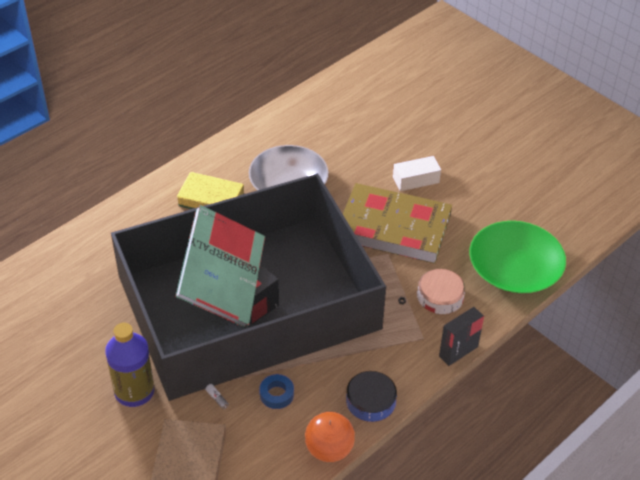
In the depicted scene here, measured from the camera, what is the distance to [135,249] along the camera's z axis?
2038 millimetres

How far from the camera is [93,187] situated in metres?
3.435

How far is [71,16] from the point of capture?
401.5 centimetres

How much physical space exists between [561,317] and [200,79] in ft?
4.993

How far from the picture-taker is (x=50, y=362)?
1948 millimetres

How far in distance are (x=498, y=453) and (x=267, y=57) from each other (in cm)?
169.4

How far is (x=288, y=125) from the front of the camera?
237.0 cm

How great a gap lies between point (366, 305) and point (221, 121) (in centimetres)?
183.1

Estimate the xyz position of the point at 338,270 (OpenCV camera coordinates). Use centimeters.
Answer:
(3.5, 5.7, 209.2)

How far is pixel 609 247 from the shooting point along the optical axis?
7.047 feet

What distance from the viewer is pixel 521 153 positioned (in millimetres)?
2321

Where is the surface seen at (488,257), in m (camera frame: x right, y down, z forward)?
(0.318, 0.033, 2.118)

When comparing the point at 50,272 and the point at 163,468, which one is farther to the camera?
the point at 50,272

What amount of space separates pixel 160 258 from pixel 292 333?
13.10 inches

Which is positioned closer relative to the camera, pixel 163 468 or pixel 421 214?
pixel 163 468

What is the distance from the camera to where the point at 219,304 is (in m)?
1.885

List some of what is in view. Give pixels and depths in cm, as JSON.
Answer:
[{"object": "box", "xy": [461, 336], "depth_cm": 190.9}]

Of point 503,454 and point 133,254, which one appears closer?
point 133,254
